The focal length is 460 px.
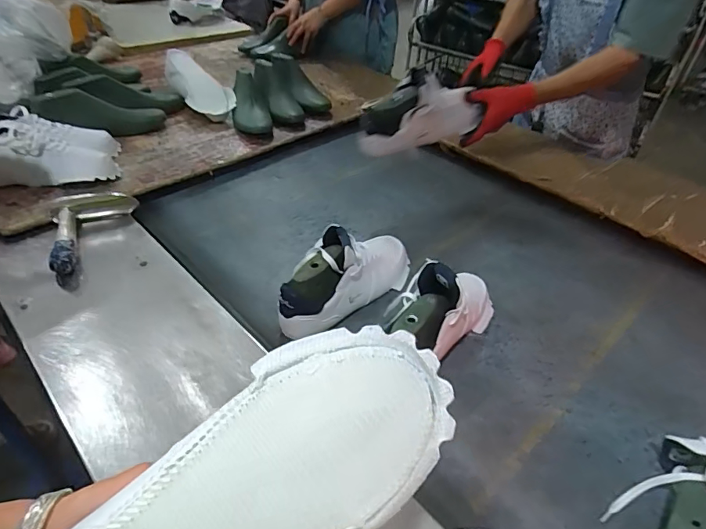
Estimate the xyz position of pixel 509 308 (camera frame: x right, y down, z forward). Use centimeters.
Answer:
(26.1, 7.4, 76.6)

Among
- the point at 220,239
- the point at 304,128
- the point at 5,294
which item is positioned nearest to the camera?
the point at 5,294

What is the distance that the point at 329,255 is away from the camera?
2.243 ft

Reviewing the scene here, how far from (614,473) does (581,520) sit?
0.287ft

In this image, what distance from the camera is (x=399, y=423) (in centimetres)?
27.1

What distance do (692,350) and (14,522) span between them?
34.01 inches

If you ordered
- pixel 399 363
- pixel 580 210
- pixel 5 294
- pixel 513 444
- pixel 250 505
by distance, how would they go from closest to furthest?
pixel 250 505 < pixel 399 363 < pixel 513 444 < pixel 5 294 < pixel 580 210

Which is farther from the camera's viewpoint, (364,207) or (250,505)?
(364,207)

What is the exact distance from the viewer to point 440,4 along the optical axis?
1825 millimetres

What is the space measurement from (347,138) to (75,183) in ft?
2.08

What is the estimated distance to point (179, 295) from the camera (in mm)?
677

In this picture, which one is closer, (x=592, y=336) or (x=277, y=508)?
(x=277, y=508)

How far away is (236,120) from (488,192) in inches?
24.62

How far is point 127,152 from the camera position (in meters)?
1.03

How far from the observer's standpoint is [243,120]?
3.661ft

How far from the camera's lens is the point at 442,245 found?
0.89 meters

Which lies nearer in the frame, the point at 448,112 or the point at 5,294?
the point at 5,294

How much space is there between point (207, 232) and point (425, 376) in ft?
2.32

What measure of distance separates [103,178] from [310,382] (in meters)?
0.83

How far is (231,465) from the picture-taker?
243mm

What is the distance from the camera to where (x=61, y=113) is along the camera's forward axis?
98.4 centimetres

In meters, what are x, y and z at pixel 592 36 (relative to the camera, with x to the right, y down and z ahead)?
(0.527, -0.503, 1.009)

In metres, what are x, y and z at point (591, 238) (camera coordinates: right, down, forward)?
(0.478, -0.053, 0.917)
